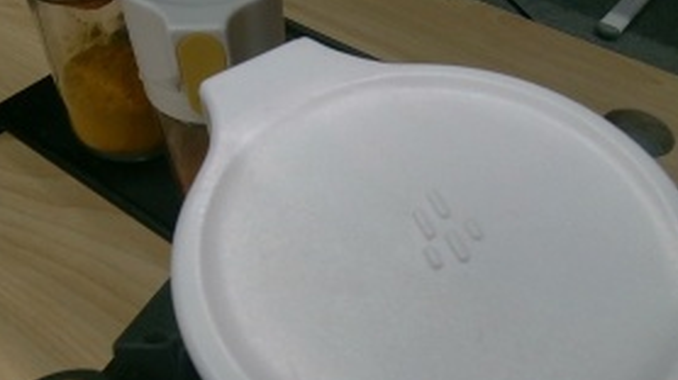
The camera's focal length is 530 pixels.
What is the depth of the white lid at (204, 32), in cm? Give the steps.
True size ~ 5.5 cm
Edges: (130, 38), (280, 26)
Apparent size = sqrt((280 - 130)**2 + (38 - 26)**2) = 150 px
Depth = focal length * true size / apparent size = 530 * 5.5 / 150 = 19.4 cm
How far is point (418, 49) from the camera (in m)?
0.414
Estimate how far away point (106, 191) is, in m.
0.291
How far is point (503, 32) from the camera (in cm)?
43.2
